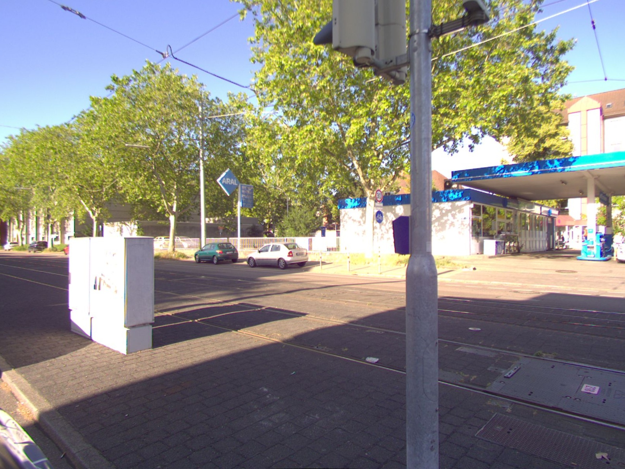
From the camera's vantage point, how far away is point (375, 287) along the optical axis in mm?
11540

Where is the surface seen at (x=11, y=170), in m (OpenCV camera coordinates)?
(-41.22, -8.55, 53.77)

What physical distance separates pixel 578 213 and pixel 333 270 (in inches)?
1752

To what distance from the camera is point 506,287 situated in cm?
1248

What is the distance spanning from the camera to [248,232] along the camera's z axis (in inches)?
2257

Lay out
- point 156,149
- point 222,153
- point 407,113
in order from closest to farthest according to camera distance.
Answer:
1. point 407,113
2. point 156,149
3. point 222,153

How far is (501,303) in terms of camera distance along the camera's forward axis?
26.6ft

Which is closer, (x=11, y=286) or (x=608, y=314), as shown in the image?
(x=608, y=314)

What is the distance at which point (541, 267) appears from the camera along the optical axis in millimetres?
17190

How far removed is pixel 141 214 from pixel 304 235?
49651mm

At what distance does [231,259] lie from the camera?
2604 cm

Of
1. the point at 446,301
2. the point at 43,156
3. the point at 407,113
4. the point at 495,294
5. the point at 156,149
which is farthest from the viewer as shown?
the point at 43,156

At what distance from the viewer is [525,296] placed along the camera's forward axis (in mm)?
9342

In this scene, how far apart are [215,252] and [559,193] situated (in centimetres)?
2552

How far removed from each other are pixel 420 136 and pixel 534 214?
123ft

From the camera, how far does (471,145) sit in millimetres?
20538

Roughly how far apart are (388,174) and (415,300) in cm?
1249

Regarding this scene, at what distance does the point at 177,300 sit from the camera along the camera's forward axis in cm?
904

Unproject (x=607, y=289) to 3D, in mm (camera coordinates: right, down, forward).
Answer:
(8916, 1624, 11677)

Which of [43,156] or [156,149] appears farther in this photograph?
[43,156]

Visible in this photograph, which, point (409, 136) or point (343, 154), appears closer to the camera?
point (409, 136)

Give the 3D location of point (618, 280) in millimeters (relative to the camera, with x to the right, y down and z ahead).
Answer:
(10313, 1514, 13001)

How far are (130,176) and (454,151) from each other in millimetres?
28233
